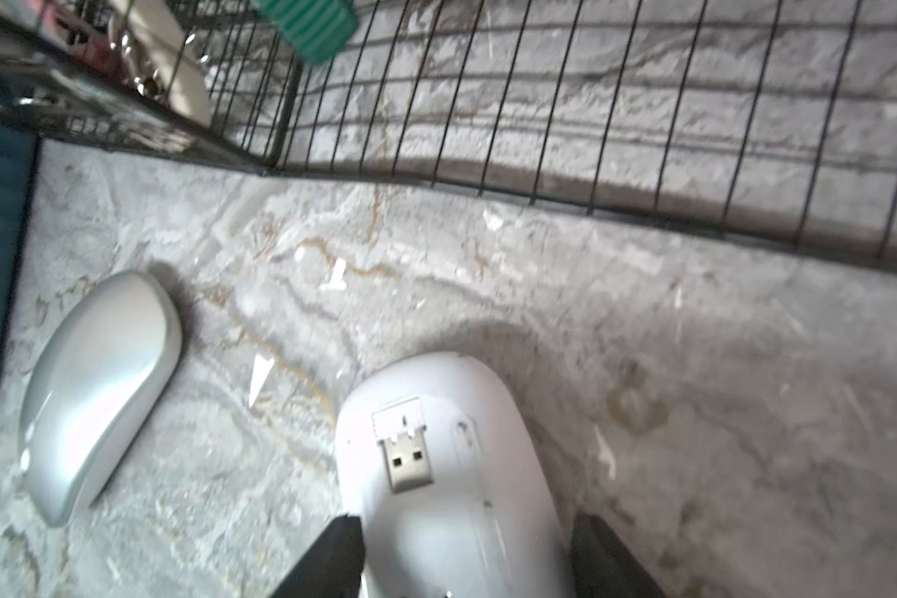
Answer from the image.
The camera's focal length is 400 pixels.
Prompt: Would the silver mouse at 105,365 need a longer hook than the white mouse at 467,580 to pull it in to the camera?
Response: Yes

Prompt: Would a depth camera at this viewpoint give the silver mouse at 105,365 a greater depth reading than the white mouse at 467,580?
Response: Yes

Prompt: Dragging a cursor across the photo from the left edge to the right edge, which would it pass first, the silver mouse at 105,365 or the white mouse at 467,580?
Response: The silver mouse

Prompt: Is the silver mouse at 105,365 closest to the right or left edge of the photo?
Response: Left

